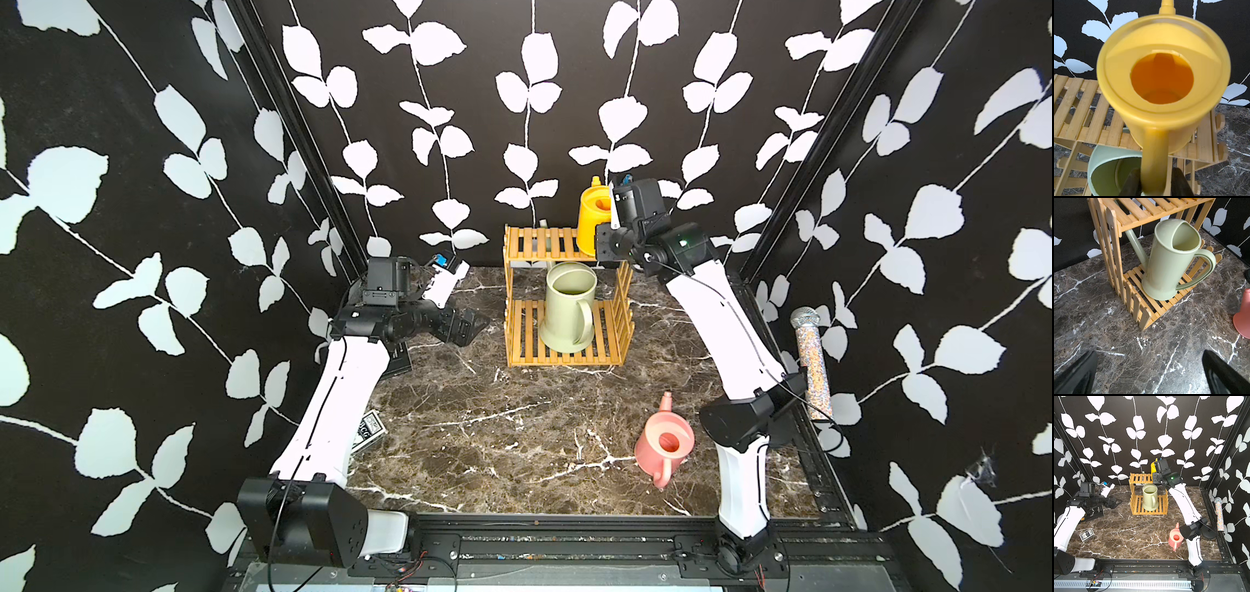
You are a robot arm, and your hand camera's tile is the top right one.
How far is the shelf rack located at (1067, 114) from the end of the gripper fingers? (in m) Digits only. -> 0.188
